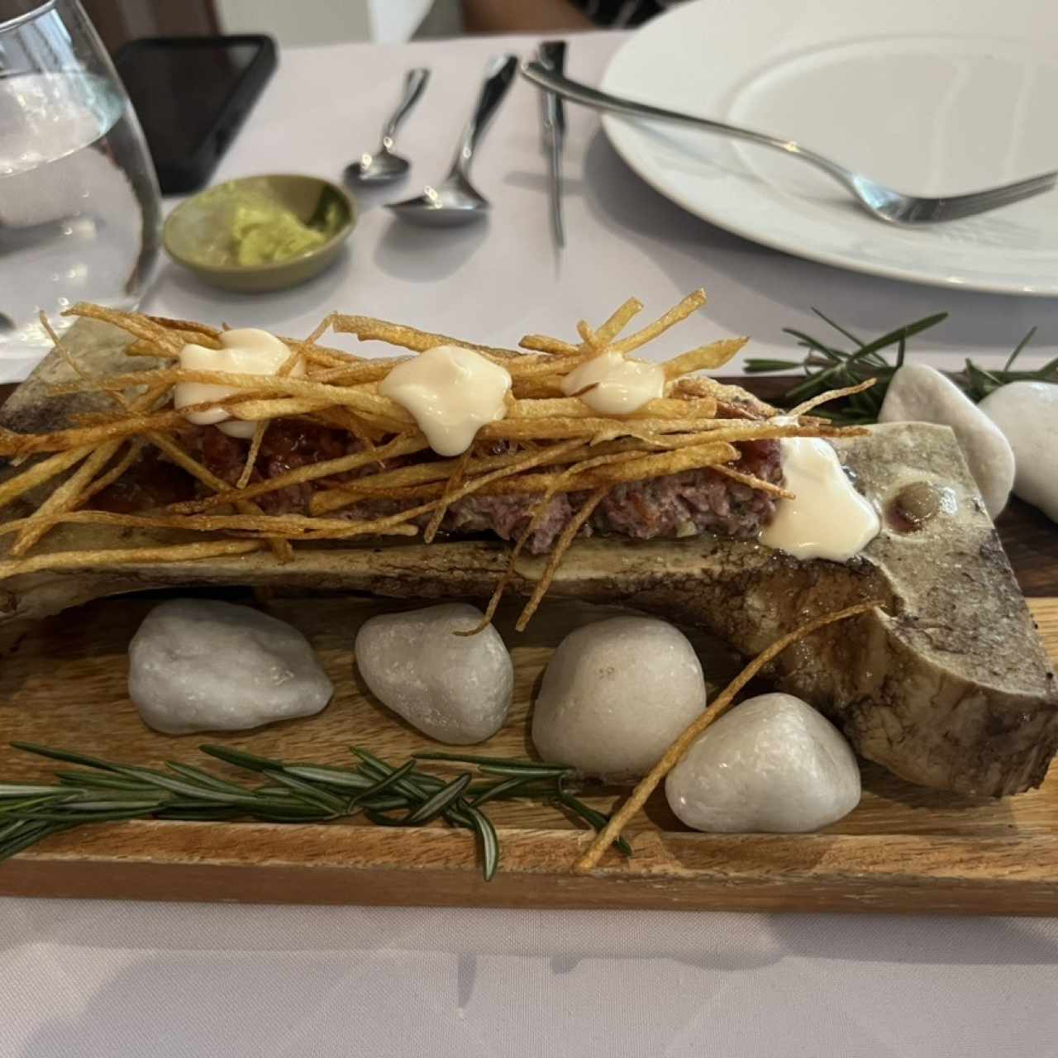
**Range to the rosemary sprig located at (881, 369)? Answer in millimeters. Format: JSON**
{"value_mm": 412}

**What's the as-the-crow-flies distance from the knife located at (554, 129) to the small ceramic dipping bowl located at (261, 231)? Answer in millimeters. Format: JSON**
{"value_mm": 126}

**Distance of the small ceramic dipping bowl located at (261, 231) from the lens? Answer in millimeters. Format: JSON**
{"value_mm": 482}

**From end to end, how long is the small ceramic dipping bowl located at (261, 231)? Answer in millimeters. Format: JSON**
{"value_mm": 67}

